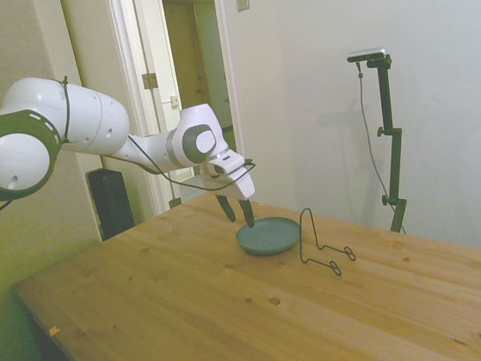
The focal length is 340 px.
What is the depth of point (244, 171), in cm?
83.7
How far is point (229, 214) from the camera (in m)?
0.97
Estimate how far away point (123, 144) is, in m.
0.61
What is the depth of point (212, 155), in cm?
85.5
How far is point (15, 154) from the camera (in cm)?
40.0
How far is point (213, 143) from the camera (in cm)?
80.3
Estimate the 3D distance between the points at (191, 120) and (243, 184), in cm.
19.9
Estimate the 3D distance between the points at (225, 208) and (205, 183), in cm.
8.9
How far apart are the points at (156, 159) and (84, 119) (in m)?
0.27
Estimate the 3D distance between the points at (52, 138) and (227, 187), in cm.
47.9
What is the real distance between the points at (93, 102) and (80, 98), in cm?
2.1
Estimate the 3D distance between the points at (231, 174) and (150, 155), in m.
0.19
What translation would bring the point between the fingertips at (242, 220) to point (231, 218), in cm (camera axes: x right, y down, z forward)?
-3.1, -0.2, 2.6
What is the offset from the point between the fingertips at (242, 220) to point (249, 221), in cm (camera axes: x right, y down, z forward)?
2.3, -0.7, -4.5
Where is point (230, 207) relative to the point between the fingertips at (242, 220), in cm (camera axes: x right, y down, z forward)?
-3.5, -3.5, 2.2
